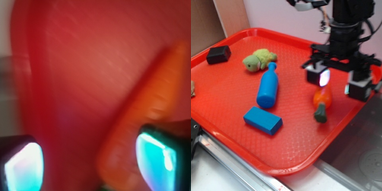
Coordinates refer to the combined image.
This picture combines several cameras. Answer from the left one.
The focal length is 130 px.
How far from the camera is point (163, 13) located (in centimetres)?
9.4

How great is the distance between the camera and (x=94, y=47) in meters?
0.10

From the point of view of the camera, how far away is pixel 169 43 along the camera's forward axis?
0.318ft

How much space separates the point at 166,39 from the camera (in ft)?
0.32

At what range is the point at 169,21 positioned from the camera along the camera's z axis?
95 mm

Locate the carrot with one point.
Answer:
[146, 107]

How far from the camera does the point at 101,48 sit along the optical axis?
97 mm

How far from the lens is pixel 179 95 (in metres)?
0.10
